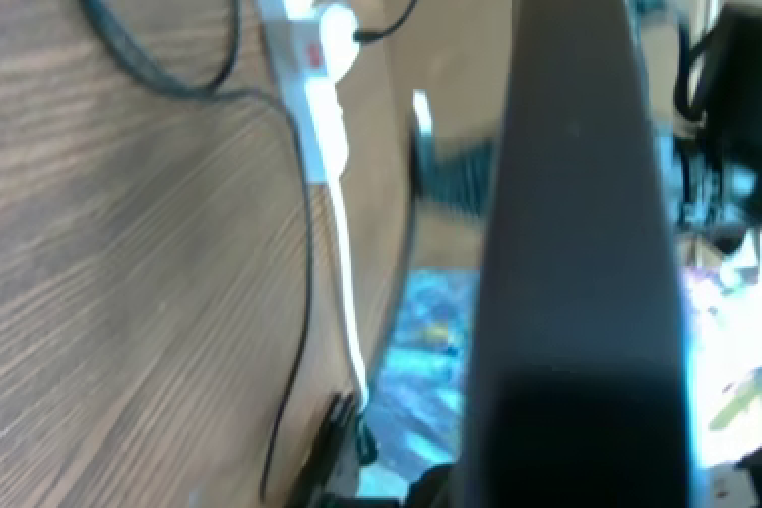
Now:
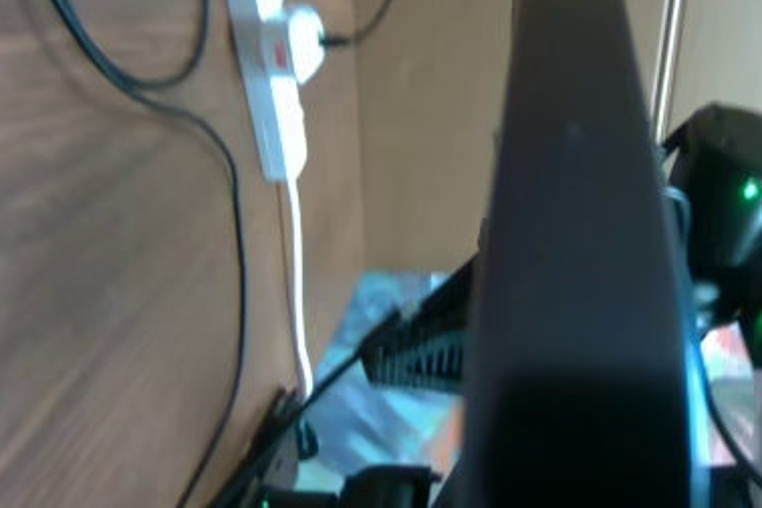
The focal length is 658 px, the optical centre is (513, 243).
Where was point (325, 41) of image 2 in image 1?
[359, 36]
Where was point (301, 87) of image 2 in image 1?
[337, 85]
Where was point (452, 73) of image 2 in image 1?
[487, 62]
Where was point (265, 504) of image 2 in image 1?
out of view
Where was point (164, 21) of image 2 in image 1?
[195, 26]
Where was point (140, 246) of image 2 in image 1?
[187, 259]
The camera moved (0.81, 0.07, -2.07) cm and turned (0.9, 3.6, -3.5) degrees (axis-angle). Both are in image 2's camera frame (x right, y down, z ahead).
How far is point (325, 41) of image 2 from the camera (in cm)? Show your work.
Same point in image 1: (359, 36)
Lens distortion: small
Corrected for the turn = (359, 36) rotated by (-0.9, -3.6, 3.5) degrees = (328, 34)
Shift in y = 34 − 41 = -7 px, too small to triangulate
Depth ≈ 54.3 cm
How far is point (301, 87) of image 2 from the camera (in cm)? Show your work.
Same point in image 1: (337, 85)
Lens distortion: small
Corrected for the turn = (337, 85) rotated by (-0.9, -3.6, 3.5) degrees = (303, 81)
Shift in y = 81 − 87 = -6 px, too small to triangulate
Depth ≈ 68.4 cm
